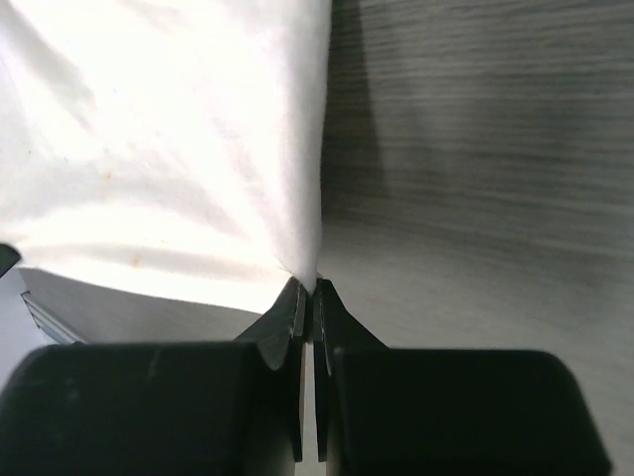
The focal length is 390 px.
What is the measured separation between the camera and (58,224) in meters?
0.222

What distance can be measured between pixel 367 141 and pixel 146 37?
105 mm

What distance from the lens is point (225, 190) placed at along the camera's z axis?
0.553ft

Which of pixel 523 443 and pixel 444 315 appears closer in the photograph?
pixel 523 443

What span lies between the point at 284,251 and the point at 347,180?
1.52 inches

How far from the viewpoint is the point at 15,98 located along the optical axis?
0.216m

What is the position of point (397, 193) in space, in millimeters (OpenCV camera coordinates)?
(30, -17, 149)

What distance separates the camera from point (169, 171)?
0.182m

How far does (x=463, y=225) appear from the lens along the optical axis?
138mm

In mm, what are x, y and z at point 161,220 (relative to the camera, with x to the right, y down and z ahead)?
(-77, -8, 190)

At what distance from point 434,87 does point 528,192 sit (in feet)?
0.146

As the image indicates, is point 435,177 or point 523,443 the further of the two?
point 435,177

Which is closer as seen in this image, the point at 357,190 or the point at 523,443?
the point at 523,443

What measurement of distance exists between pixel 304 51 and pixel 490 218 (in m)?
0.085

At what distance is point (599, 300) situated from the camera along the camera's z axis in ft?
0.399

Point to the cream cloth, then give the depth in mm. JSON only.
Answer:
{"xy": [158, 139], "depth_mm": 180}

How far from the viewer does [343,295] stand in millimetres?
191

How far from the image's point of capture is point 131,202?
0.648ft
